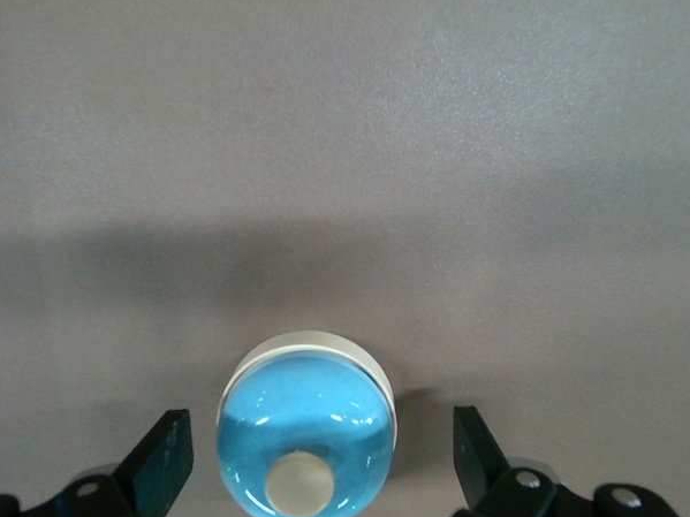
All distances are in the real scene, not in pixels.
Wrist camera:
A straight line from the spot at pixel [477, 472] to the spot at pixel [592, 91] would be 0.127 m long.
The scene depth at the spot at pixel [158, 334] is 0.165 m.
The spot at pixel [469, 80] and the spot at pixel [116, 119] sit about 0.120 m from each other.
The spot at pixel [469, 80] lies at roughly 0.148 m from the camera.
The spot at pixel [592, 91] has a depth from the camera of 0.148 m.
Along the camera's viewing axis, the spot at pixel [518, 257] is 0.158 m out.
